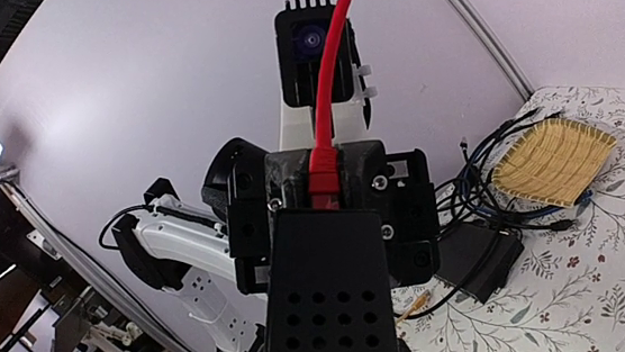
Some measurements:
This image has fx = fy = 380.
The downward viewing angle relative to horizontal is 12°.
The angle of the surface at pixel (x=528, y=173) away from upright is 76°.
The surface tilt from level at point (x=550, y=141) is 17°.
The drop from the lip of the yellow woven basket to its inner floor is 2.3 centimetres.
